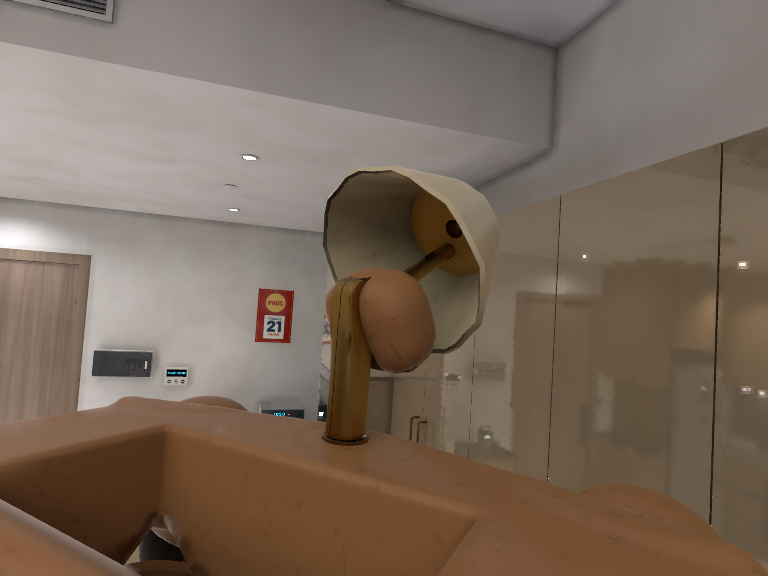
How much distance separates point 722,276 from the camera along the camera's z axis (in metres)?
0.73

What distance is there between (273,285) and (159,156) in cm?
188.7

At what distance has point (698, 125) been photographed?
44.85 inches

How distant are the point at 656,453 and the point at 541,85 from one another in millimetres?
1377

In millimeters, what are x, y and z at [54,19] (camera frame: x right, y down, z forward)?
(-901, -734, 1221)

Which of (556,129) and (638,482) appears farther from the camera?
(556,129)

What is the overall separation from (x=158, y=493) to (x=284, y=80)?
4.270 ft

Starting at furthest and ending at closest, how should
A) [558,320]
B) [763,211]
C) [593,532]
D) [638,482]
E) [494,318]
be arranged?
[494,318], [558,320], [638,482], [763,211], [593,532]

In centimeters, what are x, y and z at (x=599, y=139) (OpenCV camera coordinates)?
(70.8, -48.8, 146.6)

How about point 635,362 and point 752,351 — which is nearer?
point 752,351

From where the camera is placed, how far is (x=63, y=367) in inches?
134.32

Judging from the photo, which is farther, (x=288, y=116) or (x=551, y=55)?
(x=551, y=55)

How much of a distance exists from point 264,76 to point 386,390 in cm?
149.4

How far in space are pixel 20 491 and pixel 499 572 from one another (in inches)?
12.99

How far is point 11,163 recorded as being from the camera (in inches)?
93.61

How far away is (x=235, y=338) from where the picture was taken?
3.78 metres

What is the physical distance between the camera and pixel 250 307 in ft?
12.53

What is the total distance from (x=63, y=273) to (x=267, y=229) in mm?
1568

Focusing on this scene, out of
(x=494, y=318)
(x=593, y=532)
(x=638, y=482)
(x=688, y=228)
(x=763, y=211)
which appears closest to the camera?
(x=593, y=532)

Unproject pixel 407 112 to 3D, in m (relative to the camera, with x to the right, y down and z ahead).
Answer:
(0.080, -0.598, 1.521)

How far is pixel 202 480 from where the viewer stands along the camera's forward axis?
39.4 cm

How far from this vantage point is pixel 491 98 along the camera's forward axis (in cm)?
161.9

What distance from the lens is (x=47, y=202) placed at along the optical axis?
340.0 centimetres
